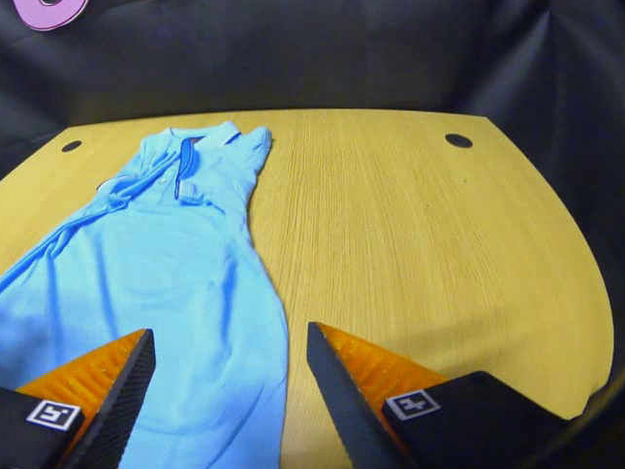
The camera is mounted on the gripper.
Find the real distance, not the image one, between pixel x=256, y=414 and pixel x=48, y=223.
429 mm
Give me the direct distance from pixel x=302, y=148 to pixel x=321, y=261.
256 mm
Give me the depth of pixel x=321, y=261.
328 mm
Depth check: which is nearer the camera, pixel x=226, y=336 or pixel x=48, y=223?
pixel x=226, y=336
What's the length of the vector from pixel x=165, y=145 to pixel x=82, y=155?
219 mm
